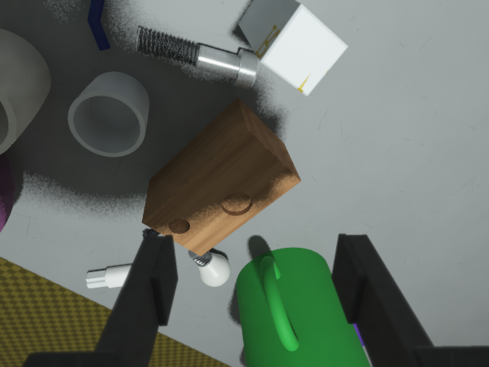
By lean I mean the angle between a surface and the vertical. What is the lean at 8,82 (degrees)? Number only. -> 1
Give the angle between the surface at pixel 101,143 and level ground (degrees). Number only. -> 88
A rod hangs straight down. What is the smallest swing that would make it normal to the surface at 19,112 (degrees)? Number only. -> 90
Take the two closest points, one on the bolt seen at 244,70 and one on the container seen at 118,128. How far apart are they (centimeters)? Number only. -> 1.5
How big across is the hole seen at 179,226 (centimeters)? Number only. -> 1.2
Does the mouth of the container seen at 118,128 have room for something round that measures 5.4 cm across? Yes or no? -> no
